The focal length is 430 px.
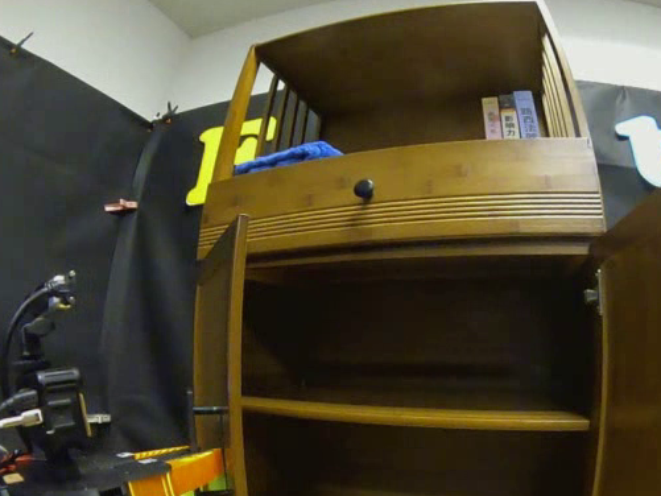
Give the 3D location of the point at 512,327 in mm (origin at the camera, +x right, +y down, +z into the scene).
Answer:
(373, 177, 794)

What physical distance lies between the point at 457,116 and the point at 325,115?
14.00 inches

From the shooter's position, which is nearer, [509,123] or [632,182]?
[509,123]

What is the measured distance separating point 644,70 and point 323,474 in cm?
170.7

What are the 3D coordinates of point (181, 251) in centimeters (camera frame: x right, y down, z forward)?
(-43.2, -0.7, 118.1)

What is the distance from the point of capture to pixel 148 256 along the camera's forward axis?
1.21 meters

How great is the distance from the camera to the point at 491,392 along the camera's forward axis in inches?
25.69

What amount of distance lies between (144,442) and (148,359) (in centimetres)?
27.8

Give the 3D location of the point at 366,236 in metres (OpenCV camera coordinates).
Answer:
(0.044, -0.016, 0.527)

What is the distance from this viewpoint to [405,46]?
813 millimetres

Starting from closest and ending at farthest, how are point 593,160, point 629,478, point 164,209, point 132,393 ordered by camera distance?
1. point 629,478
2. point 593,160
3. point 132,393
4. point 164,209

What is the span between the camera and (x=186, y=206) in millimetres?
1228

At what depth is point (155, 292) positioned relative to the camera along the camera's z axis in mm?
1163

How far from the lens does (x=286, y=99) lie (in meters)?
0.98

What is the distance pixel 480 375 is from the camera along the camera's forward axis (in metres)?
0.79

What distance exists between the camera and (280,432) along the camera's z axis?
2.660 ft

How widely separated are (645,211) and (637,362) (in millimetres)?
146

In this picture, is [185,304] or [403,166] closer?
[403,166]

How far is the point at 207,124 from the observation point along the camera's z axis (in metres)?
1.33

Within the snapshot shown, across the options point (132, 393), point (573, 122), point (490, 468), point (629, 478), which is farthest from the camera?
point (132, 393)

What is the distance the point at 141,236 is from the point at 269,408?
926 mm

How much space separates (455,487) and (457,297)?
47.6cm
